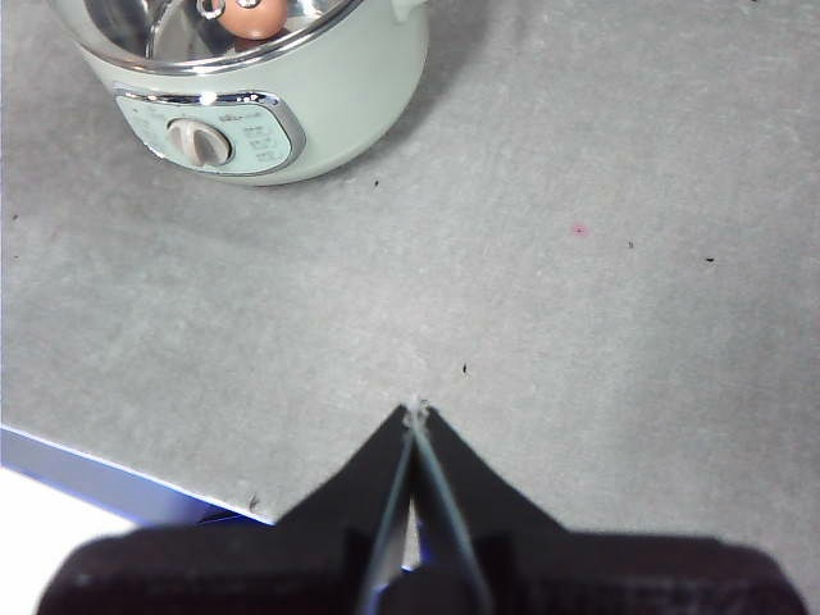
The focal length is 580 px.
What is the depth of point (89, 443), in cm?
40.0
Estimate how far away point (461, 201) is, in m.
0.44
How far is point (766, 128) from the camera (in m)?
0.43
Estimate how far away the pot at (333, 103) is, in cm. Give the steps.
Real span ~ 20.4 cm
Edge pixels: (110, 93), (413, 93)
Apparent span = 413 - 110 = 303 px
Distance from the camera = focal length * real span / apparent span = 580 * 20.4 / 303 = 39.0 cm
